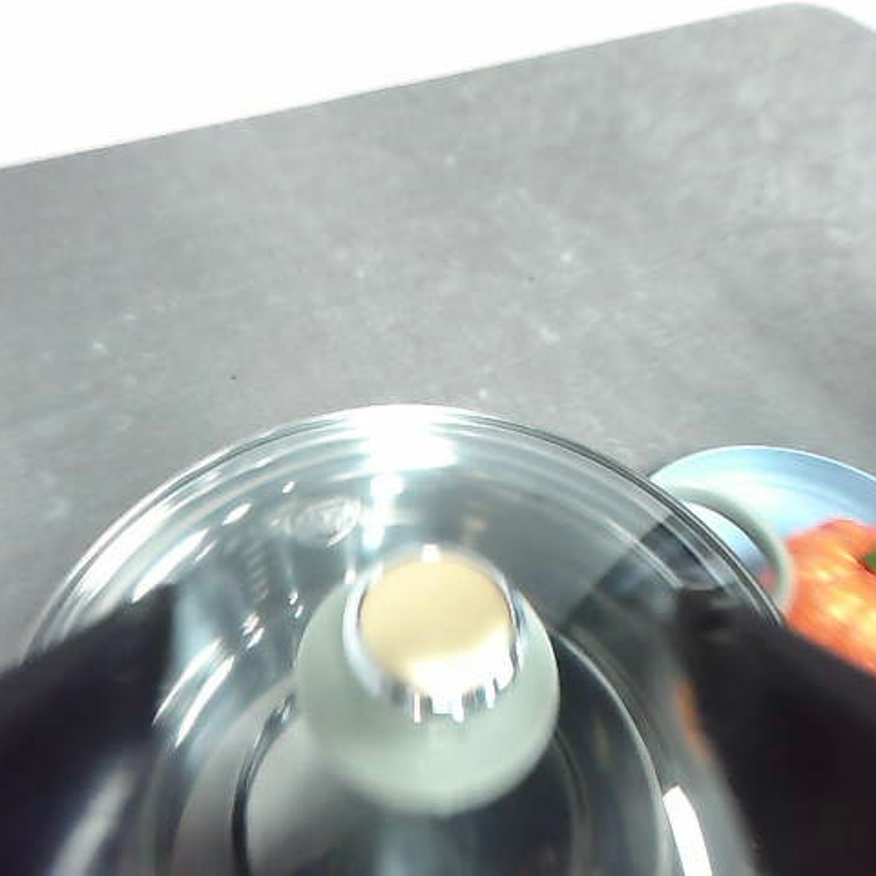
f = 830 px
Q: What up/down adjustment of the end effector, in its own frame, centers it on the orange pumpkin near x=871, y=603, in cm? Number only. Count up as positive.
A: -12.8
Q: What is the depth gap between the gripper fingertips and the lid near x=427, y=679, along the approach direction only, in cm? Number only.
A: 4.5
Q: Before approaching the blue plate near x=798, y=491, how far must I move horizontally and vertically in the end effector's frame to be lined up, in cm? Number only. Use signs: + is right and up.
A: [+21.0, -12.1]
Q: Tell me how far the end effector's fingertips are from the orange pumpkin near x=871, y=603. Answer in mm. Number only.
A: 315
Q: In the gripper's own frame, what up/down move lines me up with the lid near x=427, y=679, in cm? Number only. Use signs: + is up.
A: -4.7
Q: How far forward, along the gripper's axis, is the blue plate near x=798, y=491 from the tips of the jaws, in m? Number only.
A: 0.316
